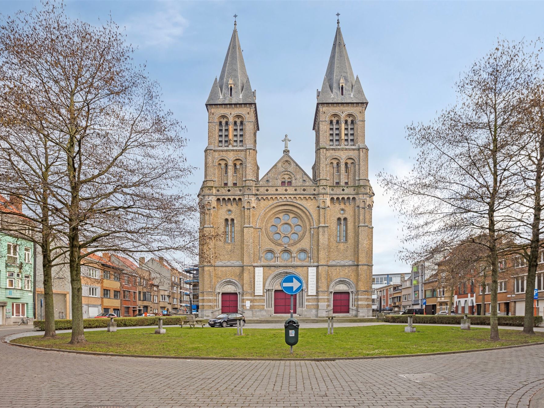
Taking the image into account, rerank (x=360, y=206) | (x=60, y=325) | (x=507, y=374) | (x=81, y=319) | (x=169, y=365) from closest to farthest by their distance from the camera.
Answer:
1. (x=507, y=374)
2. (x=169, y=365)
3. (x=81, y=319)
4. (x=60, y=325)
5. (x=360, y=206)

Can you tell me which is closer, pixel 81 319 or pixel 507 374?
pixel 507 374

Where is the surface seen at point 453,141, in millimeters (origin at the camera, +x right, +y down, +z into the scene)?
(7491, -2586, 21281)

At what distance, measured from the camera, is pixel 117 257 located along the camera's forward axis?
21.0 metres

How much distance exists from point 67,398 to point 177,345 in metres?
9.96

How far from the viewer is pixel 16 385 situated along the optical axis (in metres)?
10.1

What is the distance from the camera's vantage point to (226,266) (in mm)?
56411

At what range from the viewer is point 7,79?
17584 millimetres

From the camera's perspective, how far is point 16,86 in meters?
17.4

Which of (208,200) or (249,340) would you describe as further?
(208,200)

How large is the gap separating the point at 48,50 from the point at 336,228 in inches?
1648

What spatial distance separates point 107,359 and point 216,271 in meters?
41.9

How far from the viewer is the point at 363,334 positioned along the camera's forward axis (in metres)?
25.7

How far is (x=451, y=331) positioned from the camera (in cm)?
2677

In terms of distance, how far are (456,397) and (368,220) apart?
47.3 m

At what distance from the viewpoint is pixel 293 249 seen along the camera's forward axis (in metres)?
56.8

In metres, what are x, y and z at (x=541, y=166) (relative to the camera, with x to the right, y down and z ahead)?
(10.32, -1.42, 19.79)

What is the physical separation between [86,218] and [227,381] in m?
8.68

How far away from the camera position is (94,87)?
18865mm

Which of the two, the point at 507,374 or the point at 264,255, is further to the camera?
the point at 264,255

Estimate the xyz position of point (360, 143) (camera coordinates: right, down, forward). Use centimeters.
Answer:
(994, -675, 5825)

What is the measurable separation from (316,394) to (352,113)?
172 ft

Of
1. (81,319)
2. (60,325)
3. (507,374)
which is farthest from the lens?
(60,325)
